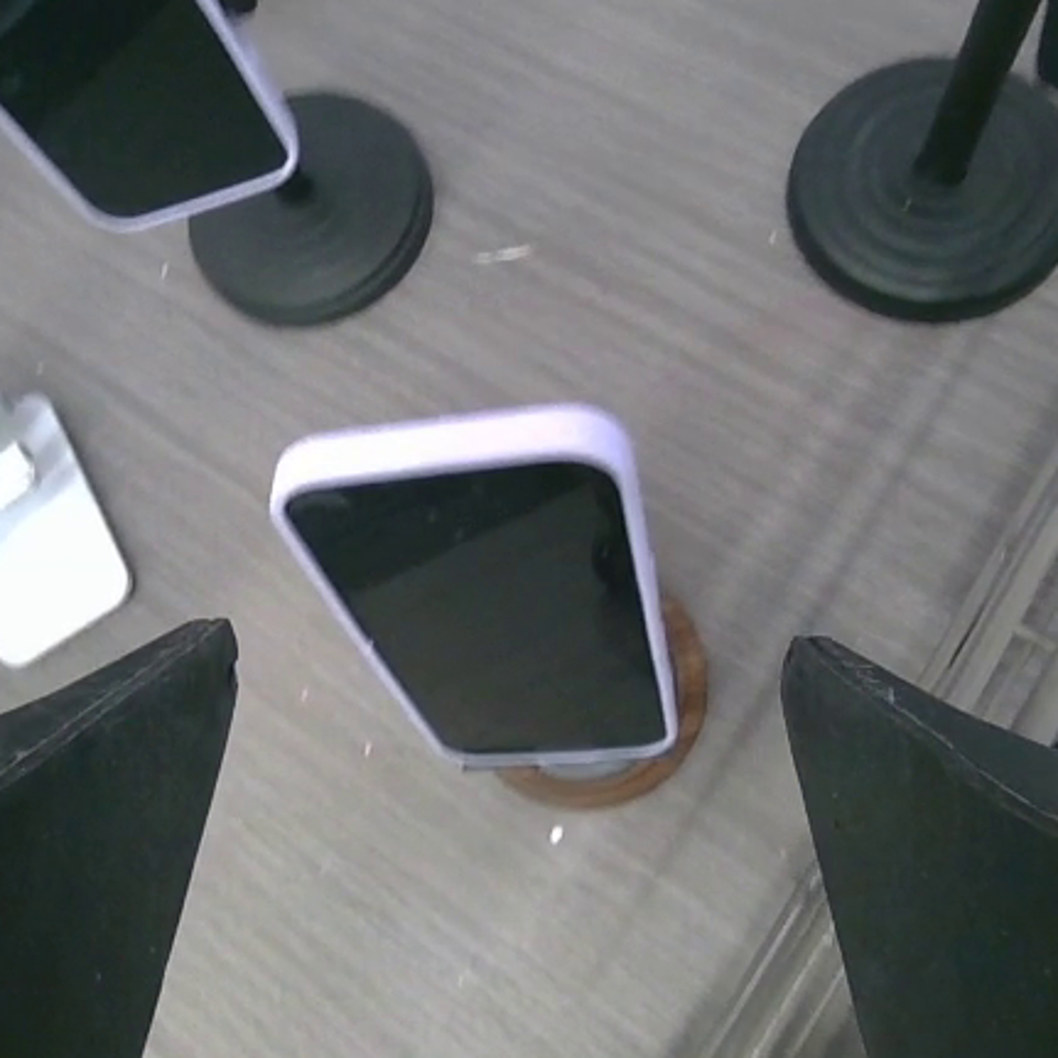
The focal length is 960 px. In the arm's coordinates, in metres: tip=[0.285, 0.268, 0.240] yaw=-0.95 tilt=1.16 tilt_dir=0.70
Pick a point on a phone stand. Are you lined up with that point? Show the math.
Phone stand: pixel (936, 192)
Where the gripper would land if lowered straight down: (597, 732)
Offset right in the picture ≈ 0.128 m
Offset up in the picture ≈ 0.206 m
Picture right, in the arm's axes = (cos(yaw), sin(yaw)) = (cos(-0.95), sin(-0.95)) = (0.582, -0.813)
Picture up, in the arm's axes = (-sin(yaw), cos(yaw)) = (0.813, 0.582)
Move = offset right × picture right + offset up × picture up = 0.128 × (0.582, -0.813) + 0.206 × (0.813, 0.582) = (0.242, 0.016) m
Target = tip + move = (0.285, 0.268) + (0.242, 0.016) = (0.527, 0.284) m
Distance to move = √(0.242² + 0.016²) = 0.243 m
Lined up (within 0.02 m)? 0.243 ≥ 0.02, so no
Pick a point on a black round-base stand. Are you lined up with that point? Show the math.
Black round-base stand: pixel (303, 254)
Where the gripper would land if lowered straight down: (597, 732)
Offset right in the picture ≈ -0.128 m
Offset up in the picture ≈ 0.206 m
Picture right, in the arm's axes = (cos(yaw), sin(yaw)) = (cos(-0.95), sin(-0.95)) = (0.582, -0.813)
Picture up, in the arm's axes = (-sin(yaw), cos(yaw)) = (0.813, 0.582)
Move = offset right × picture right + offset up × picture up = -0.128 × (0.582, -0.813) + 0.206 × (0.813, 0.582) = (0.093, 0.224) m
Target = tip + move = (0.285, 0.268) + (0.093, 0.224) = (0.378, 0.492) m
Distance to move = √(0.093² + 0.224²) = 0.243 m
Lined up (within 0.02 m)? 0.243 ≥ 0.02, so no
